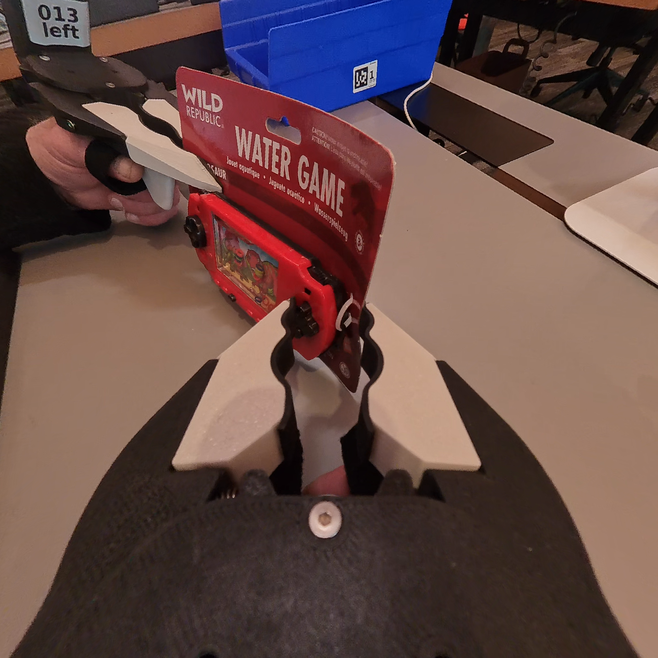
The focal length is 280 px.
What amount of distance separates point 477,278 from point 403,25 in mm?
399

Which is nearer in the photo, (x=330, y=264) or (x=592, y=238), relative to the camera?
(x=330, y=264)

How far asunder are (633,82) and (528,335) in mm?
1932

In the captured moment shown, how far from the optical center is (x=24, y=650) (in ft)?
0.128

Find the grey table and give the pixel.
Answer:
(480,320)

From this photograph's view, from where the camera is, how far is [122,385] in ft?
0.698

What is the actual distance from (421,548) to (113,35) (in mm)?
748

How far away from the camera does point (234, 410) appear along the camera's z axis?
2.93 inches

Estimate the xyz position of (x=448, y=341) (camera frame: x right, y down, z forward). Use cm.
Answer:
(9.2, 0.9, 21.1)

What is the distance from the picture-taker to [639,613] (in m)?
0.129

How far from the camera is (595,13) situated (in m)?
1.060

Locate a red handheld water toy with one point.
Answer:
(249, 259)

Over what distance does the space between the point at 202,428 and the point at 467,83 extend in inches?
24.38

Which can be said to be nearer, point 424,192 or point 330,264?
point 330,264

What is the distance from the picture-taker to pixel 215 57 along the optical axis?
0.539 m

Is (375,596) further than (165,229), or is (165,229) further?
(165,229)

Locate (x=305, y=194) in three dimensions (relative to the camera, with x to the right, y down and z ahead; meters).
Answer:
(-0.012, -0.068, 0.140)

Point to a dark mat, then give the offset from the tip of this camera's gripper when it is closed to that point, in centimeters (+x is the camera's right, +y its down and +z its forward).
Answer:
(477, 124), offset (20.1, -26.2, 22.2)

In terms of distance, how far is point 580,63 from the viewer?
7.430ft

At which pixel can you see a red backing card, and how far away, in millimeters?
(284,160), 142 millimeters

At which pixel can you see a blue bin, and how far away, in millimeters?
(320, 43), 351 millimeters

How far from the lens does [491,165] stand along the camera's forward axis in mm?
328
